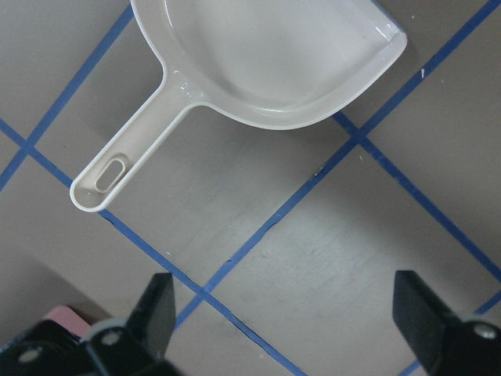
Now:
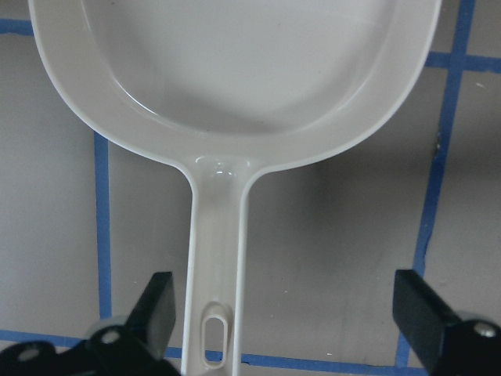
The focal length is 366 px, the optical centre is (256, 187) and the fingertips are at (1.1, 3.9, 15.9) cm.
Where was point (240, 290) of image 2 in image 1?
[147, 158]
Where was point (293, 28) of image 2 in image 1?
[286, 47]
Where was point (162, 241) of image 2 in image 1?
[116, 107]
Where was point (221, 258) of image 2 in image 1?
[149, 133]
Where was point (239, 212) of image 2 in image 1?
[177, 116]
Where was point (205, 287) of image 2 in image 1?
[125, 143]
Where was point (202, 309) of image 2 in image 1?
[115, 153]
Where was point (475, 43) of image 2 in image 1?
[374, 133]
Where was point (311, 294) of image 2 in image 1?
[184, 208]
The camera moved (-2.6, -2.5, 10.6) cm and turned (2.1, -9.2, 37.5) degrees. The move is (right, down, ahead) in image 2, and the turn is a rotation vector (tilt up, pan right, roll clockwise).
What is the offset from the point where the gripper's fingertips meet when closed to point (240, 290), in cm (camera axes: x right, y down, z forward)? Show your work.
Same point in image 1: (147, 158)
Lens distortion: small
Corrected for the turn = (147, 158) rotated by (-2.1, 9.2, -37.5) degrees = (213, 223)
Shift in y = 223 - 290 = -67 px
Pixels from centre = 223 - 187 = 36 px
Depth = (focal length × move down - pixels from centre × move ahead) / shift = (366 × (-2.5) - 36 × 10.6) / (-67) = (-915 - 381.6) / (-67) = -1296.6 / (-67) = 19.4 cm
Right of the camera = (x - centre x) × depth / focal length = (240 - 256) × 19.4 / 366 = -0.8 cm
Down from the camera = (y - centre y) × depth / focal length = (290 - 187) × 19.4 / 366 = 5.5 cm
From the fingertips = (right, down, depth) - fingertips = (-0.8, 5.5, 19.4) - (1.1, 3.9, 15.9) = (-1.9, 1.6, 3.5) cm
Between the fingers? no
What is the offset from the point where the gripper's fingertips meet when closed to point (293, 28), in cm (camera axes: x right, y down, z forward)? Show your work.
Same point in image 1: (286, 47)
Lens distortion: small
Corrected for the turn = (286, 47) rotated by (-2.1, 9.2, -37.5) degrees = (254, 53)
Shift in x = 254 - 293 = -39 px
Pixels from centre = 254 - 256 = -2 px
Depth = (focal length × move right - pixels from centre × move ahead) / shift = (366 × (-2.6) - (-2) × 10.6) / (-39) = (-951.6 - (-21.2)) / (-39) = -930.4 / (-39) = 23.9 cm
Right of the camera = (x - centre x) × depth / focal length = (293 - 256) × 23.9 / 366 = 2.4 cm
Down from the camera = (y - centre y) × depth / focal length = (28 - 187) × 23.9 / 366 = -10.4 cm
From the fingertips = (right, down, depth) - fingertips = (2.4, -10.4, 23.9) - (1.1, 3.9, 15.9) = (1.3, -14.3, 8.0) cm
Between the fingers? no
